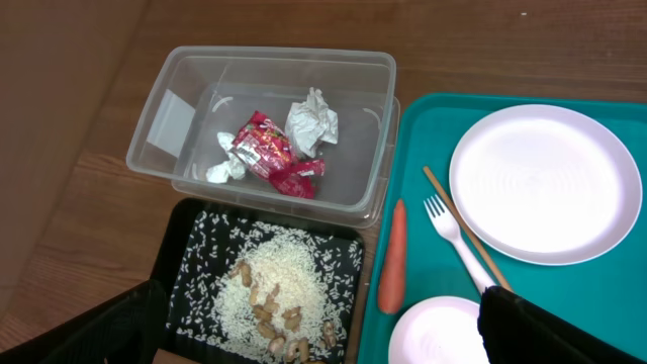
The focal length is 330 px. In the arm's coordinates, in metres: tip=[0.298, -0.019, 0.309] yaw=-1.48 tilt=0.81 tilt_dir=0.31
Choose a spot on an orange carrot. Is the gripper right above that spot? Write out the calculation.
Orange carrot: at (391, 288)
Spot straight below the gripper: (381, 297)
Gap right in the picture ≈ 0.011 m
Gap up in the picture ≈ 0.009 m
Picture right, in the arm's axes = (cos(yaw), sin(yaw)) = (cos(-1.48), sin(-1.48)) = (0.091, -0.996)
Picture up, in the arm's axes = (-sin(yaw), cos(yaw)) = (0.996, 0.091)
Move = gap right × picture right + gap up × picture up = 0.011 × (0.091, -0.996) + 0.009 × (0.996, 0.091) = (0.010, -0.010) m
Target = tip + move = (0.298, -0.019) + (0.010, -0.010) = (0.308, -0.029) m
Distance to move = √(0.010² + (-0.010)²) = 0.014 m
Lined up (within 0.02 m)? 0.014 < 0.02, so yes
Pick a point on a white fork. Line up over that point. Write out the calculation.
White fork: at (443, 221)
Spot straight below the gripper: (381, 297)
Gap right in the picture ≈ 0.074 m
Gap up in the picture ≈ 0.085 m
Picture right, in the arm's axes = (cos(yaw), sin(yaw)) = (cos(-1.48), sin(-1.48)) = (0.091, -0.996)
Picture up, in the arm's axes = (-sin(yaw), cos(yaw)) = (0.996, 0.091)
Move = gap right × picture right + gap up × picture up = 0.074 × (0.091, -0.996) + 0.085 × (0.996, 0.091) = (0.091, -0.066) m
Target = tip + move = (0.298, -0.019) + (0.091, -0.066) = (0.389, -0.085) m
Distance to move = √(0.091² + (-0.066)²) = 0.112 m
Lined up before moving (within 0.02 m)? 0.112 ≥ 0.02, so no
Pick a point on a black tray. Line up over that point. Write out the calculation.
Black tray: at (178, 344)
Spot straight below the gripper: (381, 297)
Gap right in the picture ≈ -0.268 m
Gap up in the picture ≈ -0.061 m
Picture right, in the arm's axes = (cos(yaw), sin(yaw)) = (cos(-1.48), sin(-1.48)) = (0.091, -0.996)
Picture up, in the arm's axes = (-sin(yaw), cos(yaw)) = (0.996, 0.091)
Move = gap right × picture right + gap up × picture up = -0.268 × (0.091, -0.996) + (-0.061) × (0.996, 0.091) = (-0.085, 0.261) m
Target = tip + move = (0.298, -0.019) + (-0.085, 0.261) = (0.213, 0.242) m
Distance to move = √((-0.085)² + 0.261²) = 0.274 m
Lined up before moving (within 0.02 m)? 0.274 ≥ 0.02, so no
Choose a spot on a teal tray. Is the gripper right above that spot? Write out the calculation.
Teal tray: at (591, 292)
Spot straight below the gripper: (381, 297)
Gap right in the picture ≈ 0.212 m
Gap up in the picture ≈ 0.005 m
Picture right, in the arm's axes = (cos(yaw), sin(yaw)) = (cos(-1.48), sin(-1.48)) = (0.091, -0.996)
Picture up, in the arm's axes = (-sin(yaw), cos(yaw)) = (0.996, 0.091)
Move = gap right × picture right + gap up × picture up = 0.212 × (0.091, -0.996) + 0.005 × (0.996, 0.091) = (0.024, -0.211) m
Target = tip + move = (0.298, -0.019) + (0.024, -0.211) = (0.322, -0.230) m
Distance to move = √(0.024² + (-0.211)²) = 0.212 m
Lined up (within 0.02 m)? 0.212 ≥ 0.02, so no
